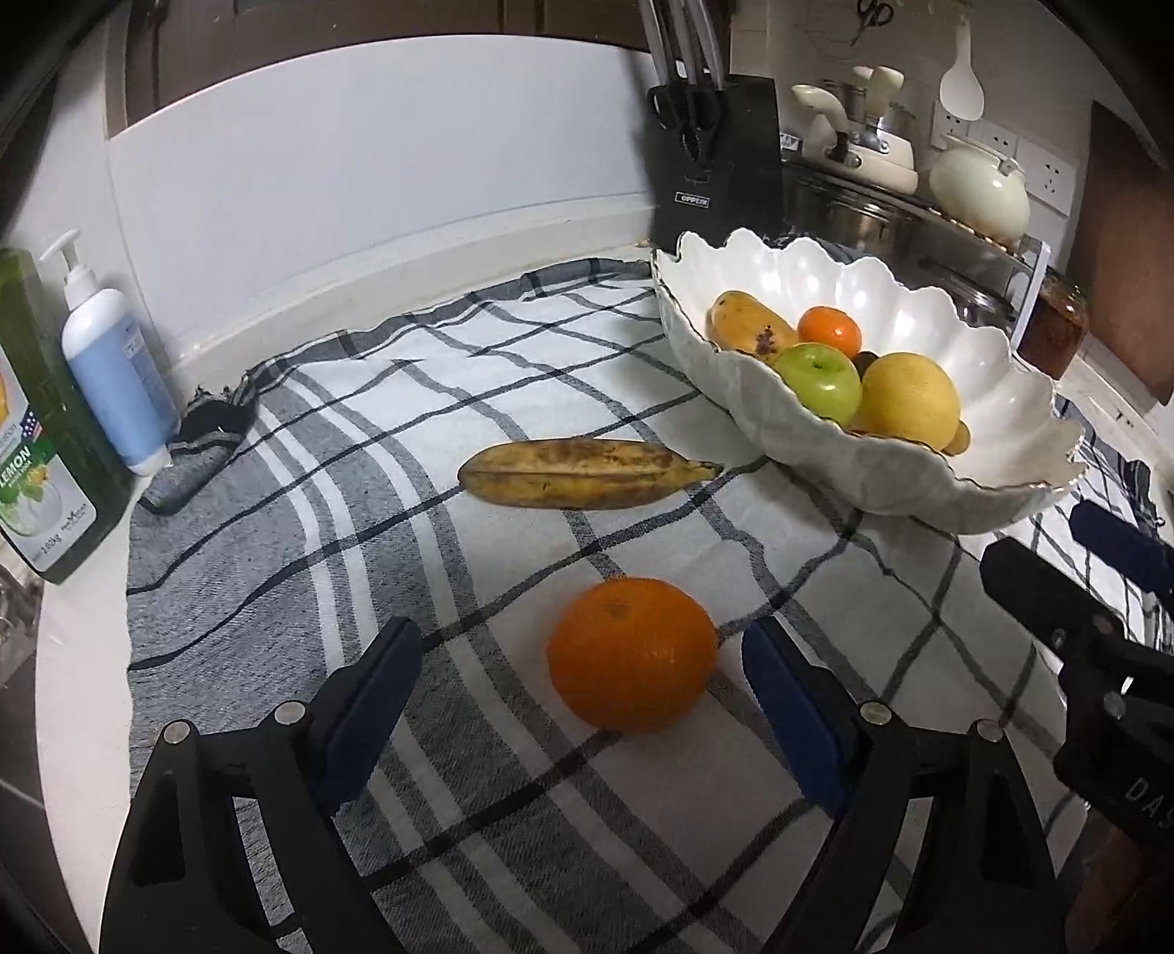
**Question:** Is the brown banana narrow enough for the jaws at an opening of 5.5 cm? (Y/N)
**Answer:** Y

**Question:** To reach the checked cloth at column 307, row 514, which way would the brown banana need to slide across the image, right or left?
**Answer:** left

**Question:** Looking at the white bowl at column 939, row 492, would the checked cloth at column 307, row 514 have to come closer to the camera or go farther from it to end up there?
**Answer:** closer

**Question:** In the photo, is the white bowl at column 939, row 492 right or left of the brown banana?
**Answer:** right

